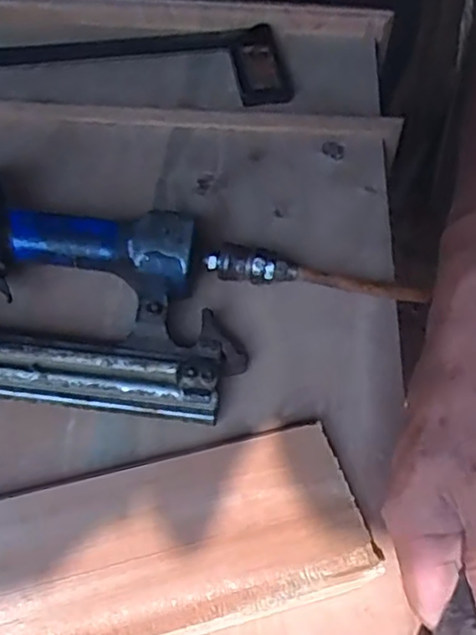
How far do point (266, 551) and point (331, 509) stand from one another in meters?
0.04

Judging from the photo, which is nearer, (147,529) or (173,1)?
(147,529)

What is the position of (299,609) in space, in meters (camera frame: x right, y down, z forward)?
(0.029, 0.137, 0.306)

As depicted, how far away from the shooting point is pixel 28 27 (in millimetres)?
663

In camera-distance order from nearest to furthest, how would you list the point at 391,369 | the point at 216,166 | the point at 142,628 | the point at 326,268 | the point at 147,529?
the point at 142,628
the point at 147,529
the point at 391,369
the point at 326,268
the point at 216,166

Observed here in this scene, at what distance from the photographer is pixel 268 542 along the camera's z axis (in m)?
0.31

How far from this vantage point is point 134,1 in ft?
2.21

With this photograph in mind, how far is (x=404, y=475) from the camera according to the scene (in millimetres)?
270

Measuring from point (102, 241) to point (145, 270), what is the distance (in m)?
0.04

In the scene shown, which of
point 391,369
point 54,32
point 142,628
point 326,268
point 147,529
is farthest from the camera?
point 54,32

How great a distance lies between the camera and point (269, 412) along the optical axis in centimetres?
37.9

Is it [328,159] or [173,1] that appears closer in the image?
[328,159]

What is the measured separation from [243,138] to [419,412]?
339 mm

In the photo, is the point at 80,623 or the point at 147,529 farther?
the point at 147,529

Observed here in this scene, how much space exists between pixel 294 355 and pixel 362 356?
1.60 inches

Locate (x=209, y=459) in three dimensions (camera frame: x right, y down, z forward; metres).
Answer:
(-0.015, 0.074, 0.341)

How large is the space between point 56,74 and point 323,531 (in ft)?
1.60

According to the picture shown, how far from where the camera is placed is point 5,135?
21.82 inches

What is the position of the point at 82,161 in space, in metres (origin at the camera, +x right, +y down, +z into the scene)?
(-0.125, -0.125, 0.537)

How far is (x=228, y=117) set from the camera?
1.843 feet

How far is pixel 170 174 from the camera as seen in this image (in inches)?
20.67

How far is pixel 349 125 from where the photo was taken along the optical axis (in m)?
0.55

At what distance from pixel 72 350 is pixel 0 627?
0.491 feet
